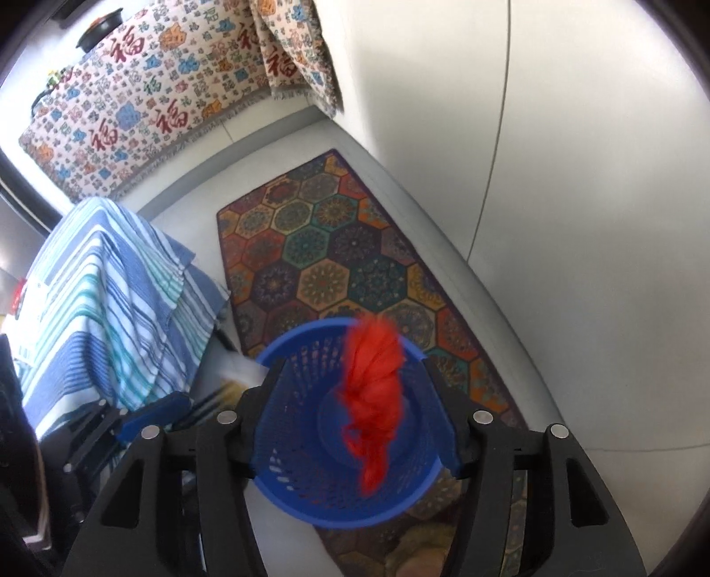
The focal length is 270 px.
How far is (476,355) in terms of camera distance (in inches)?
19.63

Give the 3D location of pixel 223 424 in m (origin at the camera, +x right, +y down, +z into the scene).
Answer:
(-0.038, 0.038, 0.068)

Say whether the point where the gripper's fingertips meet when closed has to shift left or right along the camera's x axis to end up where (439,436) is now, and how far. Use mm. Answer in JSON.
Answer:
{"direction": "right", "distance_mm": 28}

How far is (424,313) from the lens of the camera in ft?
1.829

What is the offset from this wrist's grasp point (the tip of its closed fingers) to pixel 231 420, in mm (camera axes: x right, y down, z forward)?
(-37, 1, -59)

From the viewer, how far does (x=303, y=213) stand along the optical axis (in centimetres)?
73.6

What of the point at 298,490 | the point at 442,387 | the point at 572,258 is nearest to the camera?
the point at 442,387

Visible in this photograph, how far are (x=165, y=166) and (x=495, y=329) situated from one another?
1164mm

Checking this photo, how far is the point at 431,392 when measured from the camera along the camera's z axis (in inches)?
3.60

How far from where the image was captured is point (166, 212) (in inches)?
35.88

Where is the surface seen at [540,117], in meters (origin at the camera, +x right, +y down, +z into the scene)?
(0.169, -0.159, 0.163)

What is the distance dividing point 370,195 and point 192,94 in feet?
2.271

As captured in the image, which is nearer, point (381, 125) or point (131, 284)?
point (131, 284)

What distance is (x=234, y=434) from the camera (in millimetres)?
67

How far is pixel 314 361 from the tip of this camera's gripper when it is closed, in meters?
0.277

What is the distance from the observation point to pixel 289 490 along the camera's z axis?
10.56 inches

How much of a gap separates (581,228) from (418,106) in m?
0.290

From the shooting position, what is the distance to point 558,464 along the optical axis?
0.154ft

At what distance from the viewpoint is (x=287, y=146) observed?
2.998 ft

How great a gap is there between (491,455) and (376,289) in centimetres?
54.6

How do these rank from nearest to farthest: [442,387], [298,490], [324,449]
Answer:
[442,387] → [298,490] → [324,449]

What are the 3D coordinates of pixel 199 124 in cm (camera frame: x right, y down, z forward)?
(-52.7, -58.7, 69.7)

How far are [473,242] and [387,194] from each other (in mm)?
363

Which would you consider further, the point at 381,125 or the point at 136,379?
the point at 381,125

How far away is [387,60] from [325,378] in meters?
0.541

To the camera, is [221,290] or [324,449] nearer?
[324,449]

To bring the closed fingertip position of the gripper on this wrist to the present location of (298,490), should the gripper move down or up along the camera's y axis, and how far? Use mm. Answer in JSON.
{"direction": "down", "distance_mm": 212}
